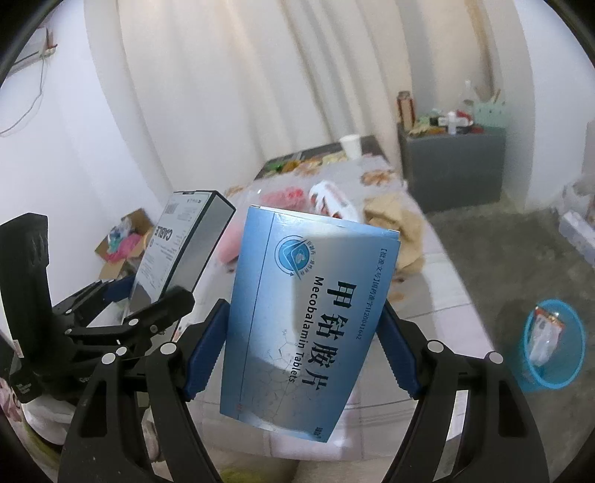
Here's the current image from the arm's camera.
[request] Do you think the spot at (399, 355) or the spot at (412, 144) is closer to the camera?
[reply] The spot at (399, 355) is nearer the lens.
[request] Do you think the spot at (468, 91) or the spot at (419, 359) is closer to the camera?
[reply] The spot at (419, 359) is nearer the lens.
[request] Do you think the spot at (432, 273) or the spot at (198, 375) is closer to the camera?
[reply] The spot at (198, 375) is nearer the lens.
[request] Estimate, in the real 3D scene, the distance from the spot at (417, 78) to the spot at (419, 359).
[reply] Best guess: 122.7 centimetres.
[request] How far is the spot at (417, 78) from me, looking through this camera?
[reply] 79.3 centimetres from the camera.
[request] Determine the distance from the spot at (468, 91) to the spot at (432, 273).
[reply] Looks like 103.5 centimetres.
